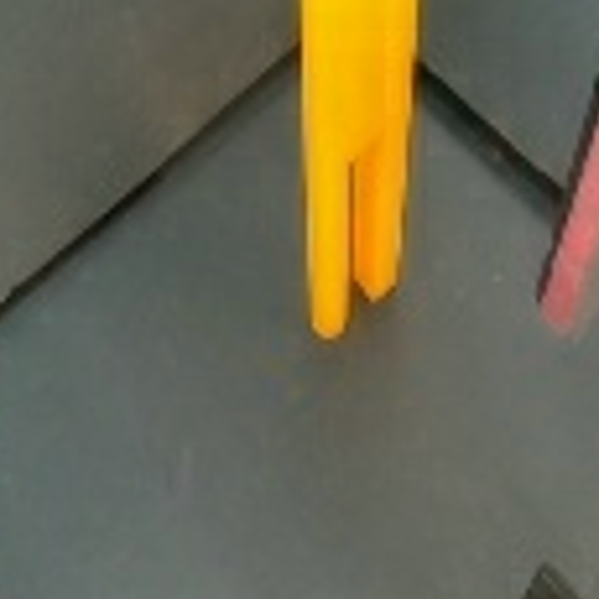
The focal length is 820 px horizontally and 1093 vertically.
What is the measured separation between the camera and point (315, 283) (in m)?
0.308

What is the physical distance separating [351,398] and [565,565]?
90 mm

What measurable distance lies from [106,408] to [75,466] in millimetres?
20

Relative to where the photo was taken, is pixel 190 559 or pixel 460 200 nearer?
pixel 190 559

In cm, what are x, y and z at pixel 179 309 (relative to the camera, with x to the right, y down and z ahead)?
(-4.9, 0.3, 34.0)

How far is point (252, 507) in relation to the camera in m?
0.302

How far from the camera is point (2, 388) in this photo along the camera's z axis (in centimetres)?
32.7

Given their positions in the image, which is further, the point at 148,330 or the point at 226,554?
the point at 148,330

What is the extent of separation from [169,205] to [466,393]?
14.3cm

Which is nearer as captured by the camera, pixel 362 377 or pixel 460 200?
pixel 362 377

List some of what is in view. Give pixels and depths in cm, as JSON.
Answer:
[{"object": "yellow bar", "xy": [356, 85], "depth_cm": 24.6}]

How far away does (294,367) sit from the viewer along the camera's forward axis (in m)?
0.326

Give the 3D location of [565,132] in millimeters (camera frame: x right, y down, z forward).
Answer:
(115, -54, 345)

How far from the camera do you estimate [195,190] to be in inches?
14.40

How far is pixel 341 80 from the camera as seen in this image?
240 millimetres

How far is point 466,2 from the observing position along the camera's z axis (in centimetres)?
36.9

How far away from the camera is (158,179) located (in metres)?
0.370

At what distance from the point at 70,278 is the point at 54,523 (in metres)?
0.082
